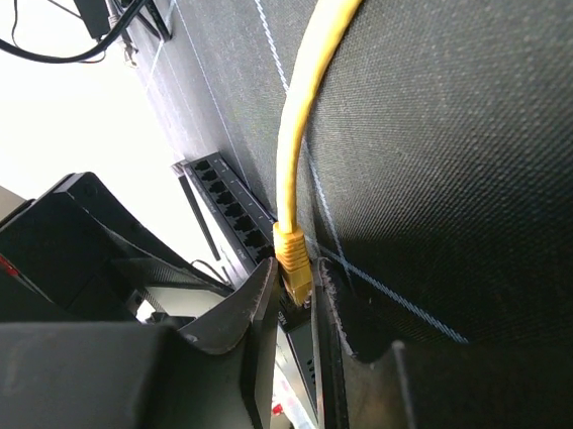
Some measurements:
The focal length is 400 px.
> From the camera, how far is the spot at x=537, y=63 (centimeters)?
4.2 centimetres
> Estimate depth: the spot at x=251, y=152. Give it in centimeters.
18.1 centimetres
> How much distance separates the camera from the spot at x=390, y=145 (centimeters)?
7.5 centimetres
> Compute the depth of the spot at x=268, y=90 in camera coordinates. Give it in centimeters.
12.5 centimetres
> Do you think the spot at x=117, y=234 or the spot at x=453, y=290 is closer to the camera?
The spot at x=453, y=290
> What's the range from the camera to the spot at x=134, y=231 (centimeters)?
22.9 centimetres
